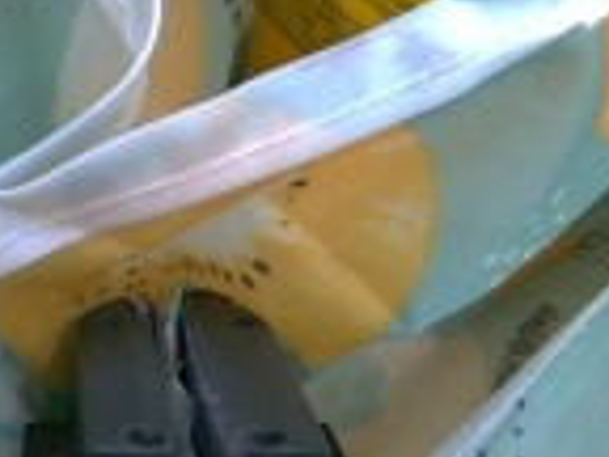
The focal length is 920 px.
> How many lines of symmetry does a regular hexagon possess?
A regular hexagon possesses six lines of symmetry.
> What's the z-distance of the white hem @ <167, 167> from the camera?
10.0 cm
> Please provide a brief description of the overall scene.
The photo is a blurry close view of a pale green material printed with large yellow-orange rounded shapes and small dark marks. A white band with a visible seam runs diagonally across the upper part of the view. Two dark gripper fingers extend into the view from the bottom edge.
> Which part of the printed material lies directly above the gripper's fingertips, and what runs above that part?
A yellow-orange printed shape with dark marks lies directly above the fingertips, and a white band runs above it.
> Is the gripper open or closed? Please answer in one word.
Closed
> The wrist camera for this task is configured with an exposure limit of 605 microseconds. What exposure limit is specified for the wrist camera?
605 microseconds
